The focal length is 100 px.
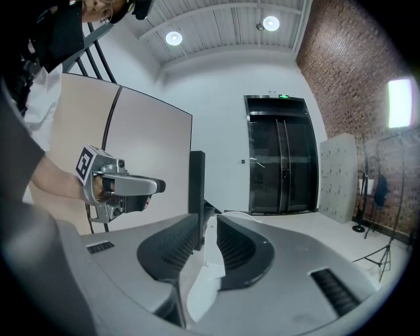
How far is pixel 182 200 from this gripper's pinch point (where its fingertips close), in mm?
1088

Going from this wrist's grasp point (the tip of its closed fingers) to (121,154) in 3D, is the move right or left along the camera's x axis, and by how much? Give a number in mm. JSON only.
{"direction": "left", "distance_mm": 681}

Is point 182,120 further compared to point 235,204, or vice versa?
point 235,204

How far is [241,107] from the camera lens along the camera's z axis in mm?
2412

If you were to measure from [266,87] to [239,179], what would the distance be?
112.26 inches

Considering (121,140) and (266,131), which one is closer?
(121,140)

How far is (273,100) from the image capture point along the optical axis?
2.19 m

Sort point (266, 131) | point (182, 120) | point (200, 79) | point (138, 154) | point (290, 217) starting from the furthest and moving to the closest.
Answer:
point (200, 79), point (266, 131), point (290, 217), point (182, 120), point (138, 154)

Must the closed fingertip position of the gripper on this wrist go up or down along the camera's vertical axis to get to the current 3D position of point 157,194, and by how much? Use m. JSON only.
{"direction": "down", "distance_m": 0.224}

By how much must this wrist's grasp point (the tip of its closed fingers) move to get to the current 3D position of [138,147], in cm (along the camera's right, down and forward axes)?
(-58.9, -21.5, 64.6)

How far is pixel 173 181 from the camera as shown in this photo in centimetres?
102.1

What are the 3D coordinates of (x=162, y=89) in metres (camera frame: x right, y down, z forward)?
(-1.731, -2.911, 3.060)

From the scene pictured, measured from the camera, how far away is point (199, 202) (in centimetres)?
111.2

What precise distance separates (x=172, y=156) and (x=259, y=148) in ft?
7.23

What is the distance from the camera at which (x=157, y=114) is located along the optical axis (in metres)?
0.88

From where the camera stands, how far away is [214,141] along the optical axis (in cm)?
256.1

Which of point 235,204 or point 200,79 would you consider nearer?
point 235,204

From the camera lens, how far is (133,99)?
2.230 feet

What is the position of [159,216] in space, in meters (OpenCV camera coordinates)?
(-0.472, 0.505, 0.876)

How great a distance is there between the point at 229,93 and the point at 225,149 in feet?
5.76

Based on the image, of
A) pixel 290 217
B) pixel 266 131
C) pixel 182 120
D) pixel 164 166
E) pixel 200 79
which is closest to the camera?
pixel 164 166

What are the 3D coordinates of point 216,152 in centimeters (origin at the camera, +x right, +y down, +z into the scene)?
(24.1, -34.5, 252.9)

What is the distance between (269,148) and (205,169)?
1.76 m

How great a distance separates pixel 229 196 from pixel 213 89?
316.4 centimetres

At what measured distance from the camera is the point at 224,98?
2.55 meters

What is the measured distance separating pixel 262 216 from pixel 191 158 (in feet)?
7.36

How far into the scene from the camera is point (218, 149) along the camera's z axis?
2518mm
